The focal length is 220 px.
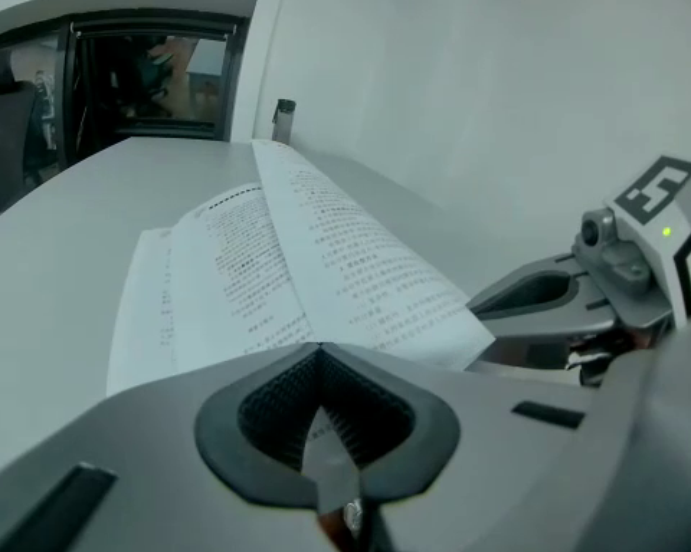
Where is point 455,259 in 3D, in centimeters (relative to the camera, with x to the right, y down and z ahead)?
(20.0, -2.6, 37.9)

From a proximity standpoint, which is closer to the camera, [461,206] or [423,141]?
[423,141]

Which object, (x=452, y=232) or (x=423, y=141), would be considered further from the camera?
(x=423, y=141)

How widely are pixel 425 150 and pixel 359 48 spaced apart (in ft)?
1.86

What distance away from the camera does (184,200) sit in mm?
263

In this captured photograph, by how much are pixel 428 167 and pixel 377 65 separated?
22.21 inches

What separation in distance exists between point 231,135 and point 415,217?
2.524 feet

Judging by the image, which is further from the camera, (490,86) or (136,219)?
(490,86)

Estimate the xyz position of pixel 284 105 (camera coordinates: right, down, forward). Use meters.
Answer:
(-0.204, -0.597, 0.599)

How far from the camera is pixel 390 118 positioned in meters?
0.77

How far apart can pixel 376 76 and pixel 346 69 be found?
16.0 cm

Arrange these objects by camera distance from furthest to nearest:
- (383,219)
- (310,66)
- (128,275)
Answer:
(310,66) → (383,219) → (128,275)

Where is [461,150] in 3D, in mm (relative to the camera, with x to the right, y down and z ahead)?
(503, -508, 775)

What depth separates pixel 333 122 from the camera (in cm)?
84.2

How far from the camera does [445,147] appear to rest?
742 mm

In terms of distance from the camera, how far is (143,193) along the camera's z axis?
0.788 ft

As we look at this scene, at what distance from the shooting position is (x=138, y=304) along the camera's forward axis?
127mm

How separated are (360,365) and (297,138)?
1.00m

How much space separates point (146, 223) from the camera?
19.5 centimetres

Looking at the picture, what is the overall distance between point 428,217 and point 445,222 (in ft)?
0.19

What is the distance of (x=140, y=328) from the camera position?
0.381ft

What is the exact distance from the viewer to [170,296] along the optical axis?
14.3 centimetres

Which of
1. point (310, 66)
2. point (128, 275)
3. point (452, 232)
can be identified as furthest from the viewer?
point (310, 66)
